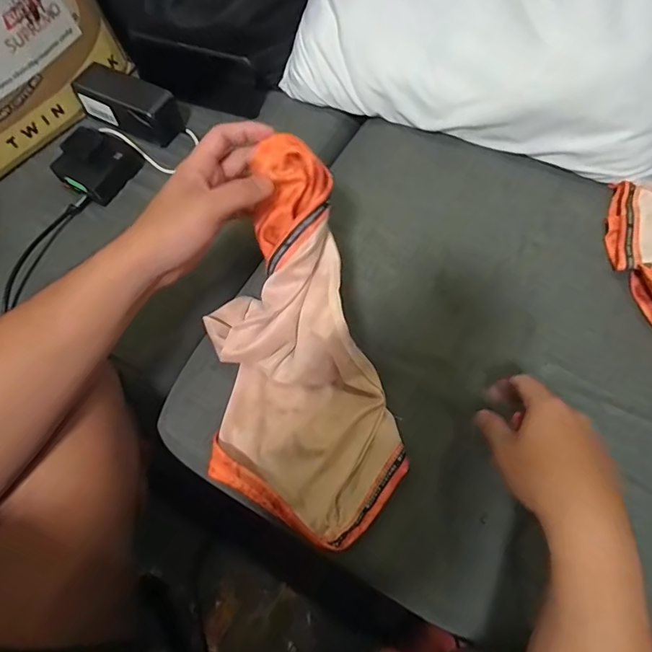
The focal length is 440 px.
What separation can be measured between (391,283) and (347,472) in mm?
210

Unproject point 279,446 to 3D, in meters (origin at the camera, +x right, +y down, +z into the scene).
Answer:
(-0.044, 0.115, 0.416)

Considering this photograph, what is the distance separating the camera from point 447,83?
53.5 cm

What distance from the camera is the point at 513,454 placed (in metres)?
0.324

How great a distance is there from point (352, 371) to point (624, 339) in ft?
0.977

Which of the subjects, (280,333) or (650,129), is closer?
(280,333)

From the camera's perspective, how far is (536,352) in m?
0.463

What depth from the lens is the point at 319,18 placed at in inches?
21.48

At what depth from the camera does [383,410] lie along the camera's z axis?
424 mm

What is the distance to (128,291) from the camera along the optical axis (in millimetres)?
330

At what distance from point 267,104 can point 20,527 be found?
1.828 feet

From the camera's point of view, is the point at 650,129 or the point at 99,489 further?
the point at 650,129

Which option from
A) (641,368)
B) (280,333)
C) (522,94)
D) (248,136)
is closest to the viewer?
(248,136)

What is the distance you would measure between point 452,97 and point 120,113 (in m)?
0.427

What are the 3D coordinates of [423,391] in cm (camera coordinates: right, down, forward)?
(9.7, 6.6, 43.8)

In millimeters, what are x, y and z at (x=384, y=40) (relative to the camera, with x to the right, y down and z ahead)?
(72, -348, 535)

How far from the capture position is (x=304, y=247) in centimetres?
38.1

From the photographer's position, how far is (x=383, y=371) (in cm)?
44.6

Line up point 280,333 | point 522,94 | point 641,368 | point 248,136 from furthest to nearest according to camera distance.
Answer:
1. point 522,94
2. point 641,368
3. point 280,333
4. point 248,136

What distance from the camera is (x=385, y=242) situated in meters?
0.513

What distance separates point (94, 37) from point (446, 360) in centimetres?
60.0

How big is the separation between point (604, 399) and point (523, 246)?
0.190m

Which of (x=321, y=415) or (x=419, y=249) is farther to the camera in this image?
(x=419, y=249)
